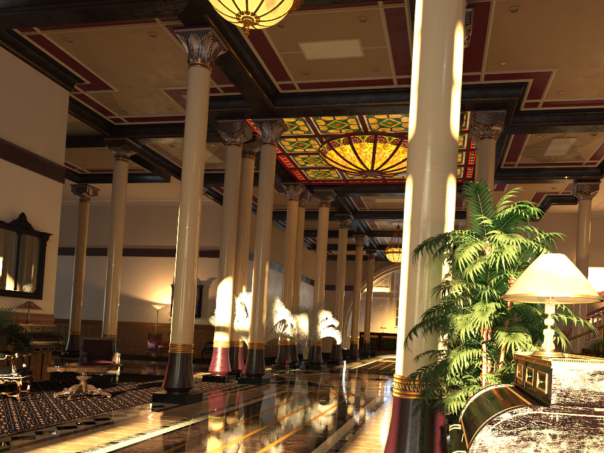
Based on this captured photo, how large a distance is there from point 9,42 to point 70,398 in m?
6.44

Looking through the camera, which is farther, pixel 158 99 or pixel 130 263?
pixel 130 263

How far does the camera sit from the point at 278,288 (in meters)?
24.9

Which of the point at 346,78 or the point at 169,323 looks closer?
the point at 346,78

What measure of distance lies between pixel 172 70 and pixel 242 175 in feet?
9.53

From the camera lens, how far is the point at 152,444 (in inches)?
199

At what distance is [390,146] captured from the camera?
13512 mm

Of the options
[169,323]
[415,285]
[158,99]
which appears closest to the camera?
[415,285]

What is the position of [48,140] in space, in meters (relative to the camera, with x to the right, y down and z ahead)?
(-4.95, -1.60, 11.16)

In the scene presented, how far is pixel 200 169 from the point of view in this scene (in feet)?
28.9

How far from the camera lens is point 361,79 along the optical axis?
1087 centimetres

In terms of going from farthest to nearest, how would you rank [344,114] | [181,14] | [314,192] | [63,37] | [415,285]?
[314,192]
[344,114]
[63,37]
[181,14]
[415,285]

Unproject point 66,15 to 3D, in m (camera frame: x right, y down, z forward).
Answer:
(-3.64, -3.16, 9.10)

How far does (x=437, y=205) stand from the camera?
3508mm

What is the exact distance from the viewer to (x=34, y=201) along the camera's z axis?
1069 cm

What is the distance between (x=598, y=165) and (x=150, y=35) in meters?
11.8

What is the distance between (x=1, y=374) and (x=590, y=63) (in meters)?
10.9

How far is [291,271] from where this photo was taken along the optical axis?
54.5 ft

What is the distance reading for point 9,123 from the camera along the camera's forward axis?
10276 millimetres

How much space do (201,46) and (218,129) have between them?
3.54 meters

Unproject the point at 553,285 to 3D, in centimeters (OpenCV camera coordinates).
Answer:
(102, 23, 204)

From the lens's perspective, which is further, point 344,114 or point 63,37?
point 344,114

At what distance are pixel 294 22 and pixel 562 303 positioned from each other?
793 centimetres
